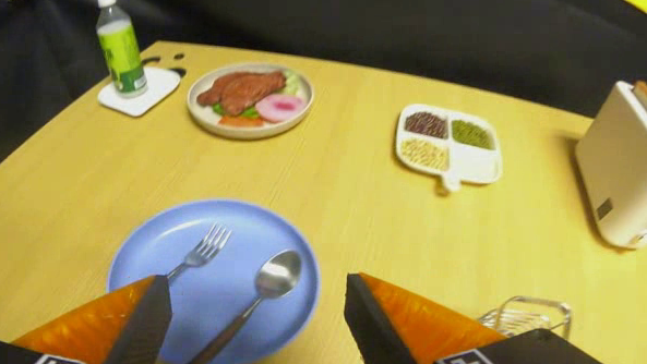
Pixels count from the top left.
1. please estimate depth for the spot at (192, 88)
Around 55.7 cm
2. Depth of the spot at (7, 330) from the viewer?
Around 23.3 cm
3. In this image, which is closer: the spot at (270, 79) or the spot at (345, 334)?
The spot at (345, 334)
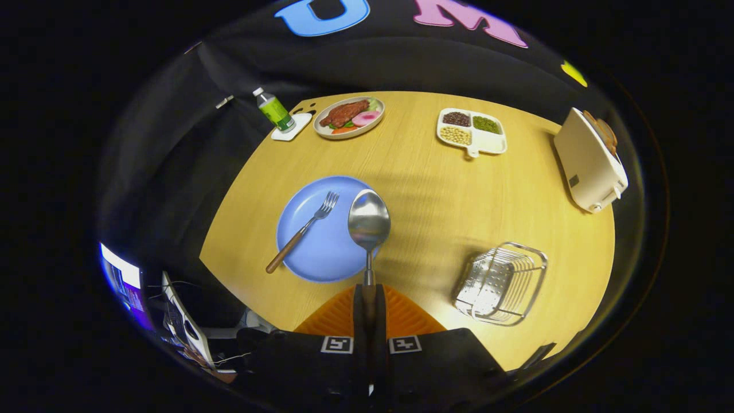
4. please estimate depth for the spot at (277, 202)
Around 39.4 cm
5. Depth of the spot at (331, 312) from the viewer?
Around 9.7 cm
6. In this image, which is closer: the spot at (401, 156) or the spot at (292, 314)?
The spot at (292, 314)
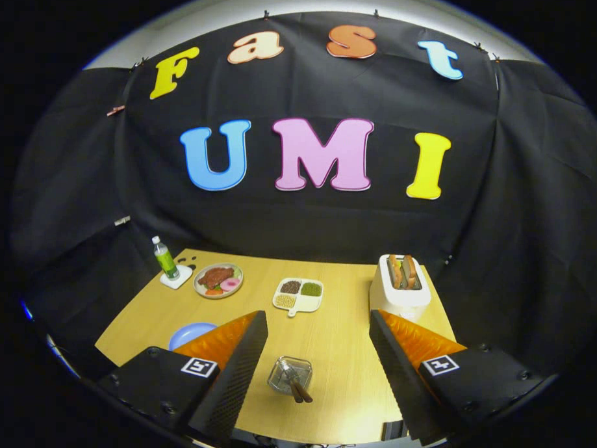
7. please estimate depth for the spot at (264, 374)
Around 39.3 cm
8. Depth of the spot at (455, 147) from the viewer?
Around 59.6 cm
9. In this image, which is closer: the spot at (158, 179) or the spot at (246, 294)?
The spot at (246, 294)
